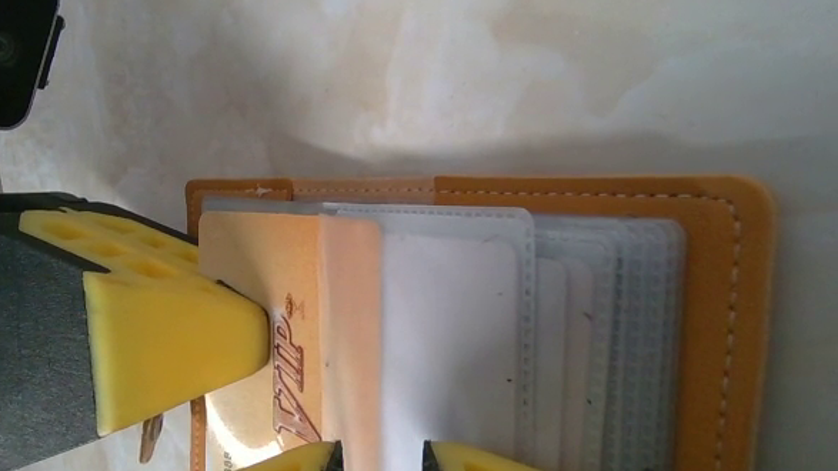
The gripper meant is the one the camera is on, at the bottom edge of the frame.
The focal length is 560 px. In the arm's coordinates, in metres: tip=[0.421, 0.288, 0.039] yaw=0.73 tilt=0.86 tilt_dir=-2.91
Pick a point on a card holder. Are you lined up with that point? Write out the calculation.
Card holder: at (754, 337)
Spot straight below the gripper: (422, 452)
Gap right in the image ≈ 0.046 m
Gap up in the image ≈ 0.026 m
Image right, in the arm's axes = (cos(yaw), sin(yaw)) = (cos(0.73), sin(0.73)) = (0.745, 0.667)
Image up, in the arm's axes = (-sin(yaw), cos(yaw)) = (-0.667, 0.745)
Move = gap right × image right + gap up × image up = 0.046 × (0.745, 0.667) + 0.026 × (-0.667, 0.745) = (0.017, 0.050) m
Target = tip + move = (0.421, 0.288) + (0.017, 0.050) = (0.438, 0.338) m
Length of the move = √(0.017² + 0.050²) = 0.053 m
Lined up (within 0.02 m)? 0.053 ≥ 0.02, so no
